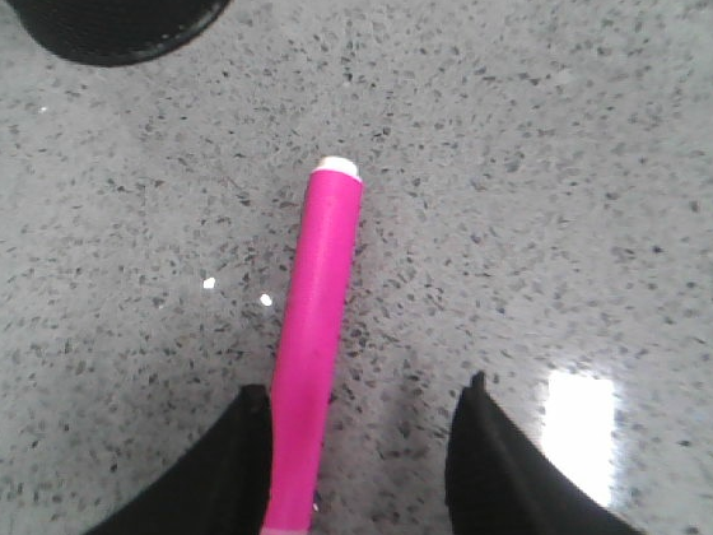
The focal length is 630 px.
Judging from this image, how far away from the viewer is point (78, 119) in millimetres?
203

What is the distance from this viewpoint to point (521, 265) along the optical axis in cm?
17.4

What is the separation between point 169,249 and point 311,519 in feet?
0.283

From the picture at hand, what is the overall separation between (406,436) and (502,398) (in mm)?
27

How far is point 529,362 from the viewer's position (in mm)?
167

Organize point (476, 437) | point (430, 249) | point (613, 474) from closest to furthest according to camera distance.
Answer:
point (476, 437) → point (613, 474) → point (430, 249)

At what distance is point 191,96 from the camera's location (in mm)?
200

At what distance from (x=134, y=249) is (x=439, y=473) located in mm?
109

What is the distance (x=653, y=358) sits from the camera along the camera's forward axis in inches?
6.46

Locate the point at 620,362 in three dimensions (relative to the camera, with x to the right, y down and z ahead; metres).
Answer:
(0.069, 0.025, 0.165)

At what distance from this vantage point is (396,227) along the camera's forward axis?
0.595 ft

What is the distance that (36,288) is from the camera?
189 millimetres

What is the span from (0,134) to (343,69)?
112mm

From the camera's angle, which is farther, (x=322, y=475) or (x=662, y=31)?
(x=662, y=31)

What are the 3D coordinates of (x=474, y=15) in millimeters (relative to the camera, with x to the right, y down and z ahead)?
(37, -79, 196)

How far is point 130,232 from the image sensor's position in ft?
0.625

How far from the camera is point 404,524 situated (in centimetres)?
16.1

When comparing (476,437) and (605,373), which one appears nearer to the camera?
(476,437)

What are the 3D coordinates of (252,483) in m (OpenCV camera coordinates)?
(-0.015, 0.032, 0.094)

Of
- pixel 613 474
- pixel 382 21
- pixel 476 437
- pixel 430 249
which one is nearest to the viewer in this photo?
pixel 476 437

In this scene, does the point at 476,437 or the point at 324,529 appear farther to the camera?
the point at 324,529

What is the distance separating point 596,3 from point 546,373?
0.378ft

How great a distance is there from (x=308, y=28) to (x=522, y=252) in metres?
0.099
